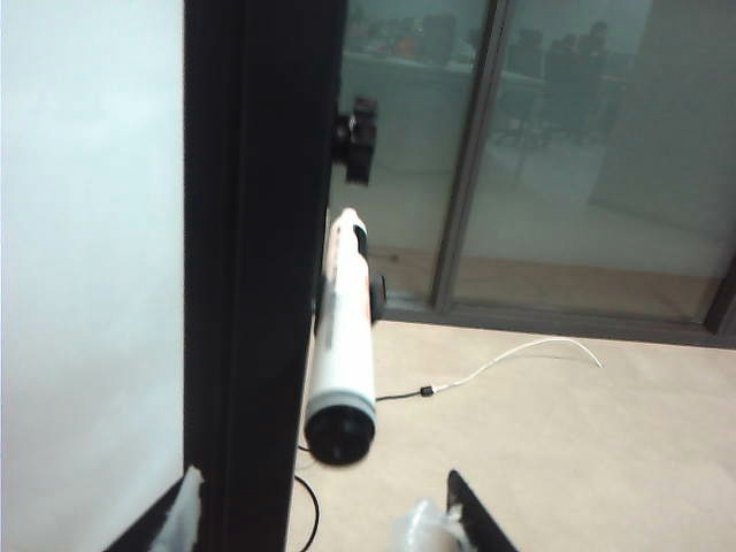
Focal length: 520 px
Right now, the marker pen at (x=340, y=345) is 0.04 metres from the gripper tips.
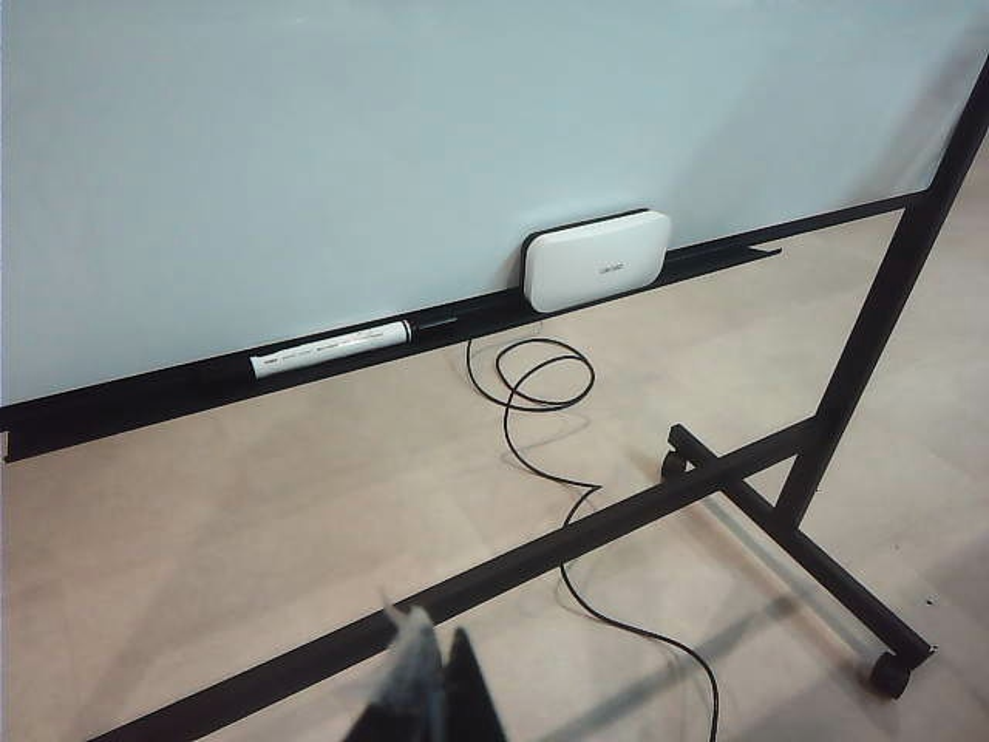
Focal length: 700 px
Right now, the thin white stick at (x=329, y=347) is 0.39 metres from the gripper tips.
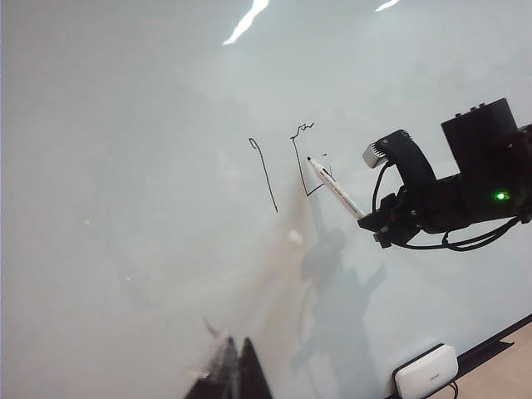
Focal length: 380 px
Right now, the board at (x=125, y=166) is 0.44 metres from the gripper tips.
